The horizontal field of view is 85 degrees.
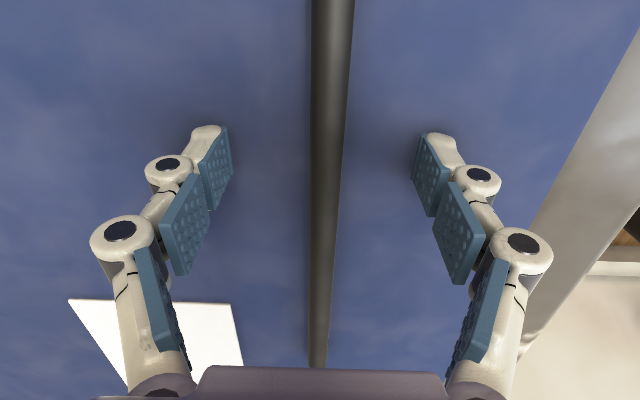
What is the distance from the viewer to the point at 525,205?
0.165 metres

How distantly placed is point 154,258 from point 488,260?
9.1cm

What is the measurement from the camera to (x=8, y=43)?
123 mm

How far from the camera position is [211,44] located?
4.80 inches

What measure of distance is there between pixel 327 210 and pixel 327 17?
7.5 centimetres

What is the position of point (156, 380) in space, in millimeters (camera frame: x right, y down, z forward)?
(-29, 32, 62)

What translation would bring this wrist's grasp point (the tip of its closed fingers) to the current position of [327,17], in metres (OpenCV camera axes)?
(0.001, -0.041, -0.035)

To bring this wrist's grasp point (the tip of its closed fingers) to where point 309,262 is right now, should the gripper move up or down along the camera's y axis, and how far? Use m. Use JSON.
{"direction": "down", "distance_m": 0.045}

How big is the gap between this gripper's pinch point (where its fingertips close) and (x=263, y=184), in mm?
34

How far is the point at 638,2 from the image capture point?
11.2 cm

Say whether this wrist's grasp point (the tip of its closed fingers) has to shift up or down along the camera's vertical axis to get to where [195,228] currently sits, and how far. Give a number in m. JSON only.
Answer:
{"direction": "down", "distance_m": 0.022}

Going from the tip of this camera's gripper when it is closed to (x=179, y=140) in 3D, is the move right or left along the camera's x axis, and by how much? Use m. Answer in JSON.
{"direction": "left", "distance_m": 0.060}

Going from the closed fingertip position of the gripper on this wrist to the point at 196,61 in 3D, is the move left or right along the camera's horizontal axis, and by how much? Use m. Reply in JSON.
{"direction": "left", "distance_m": 0.046}

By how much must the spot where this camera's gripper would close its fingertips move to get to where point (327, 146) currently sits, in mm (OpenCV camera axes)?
(2, -7, -8)

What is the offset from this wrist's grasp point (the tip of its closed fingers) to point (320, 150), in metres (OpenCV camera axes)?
(-0.001, -0.006, -0.007)

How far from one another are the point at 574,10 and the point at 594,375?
1.352 m

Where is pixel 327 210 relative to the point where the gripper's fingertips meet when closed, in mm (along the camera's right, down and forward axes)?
(2, 18, 11)

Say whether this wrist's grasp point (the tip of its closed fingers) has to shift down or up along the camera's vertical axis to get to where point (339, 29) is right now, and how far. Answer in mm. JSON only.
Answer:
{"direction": "up", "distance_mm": 39}

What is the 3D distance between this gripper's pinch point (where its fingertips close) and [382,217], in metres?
0.048

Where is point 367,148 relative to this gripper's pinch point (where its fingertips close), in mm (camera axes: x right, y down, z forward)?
(19, -9, 7)
